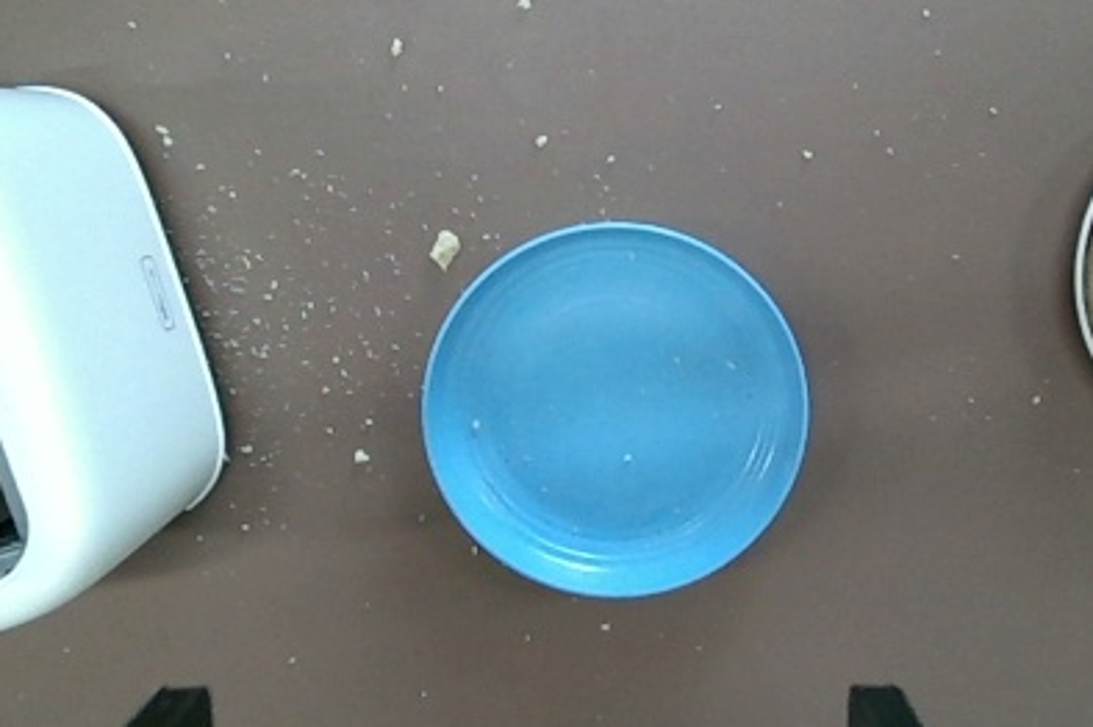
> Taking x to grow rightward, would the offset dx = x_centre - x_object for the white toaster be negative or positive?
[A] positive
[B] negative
[A]
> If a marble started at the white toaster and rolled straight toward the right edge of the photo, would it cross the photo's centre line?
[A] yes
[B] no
[A]
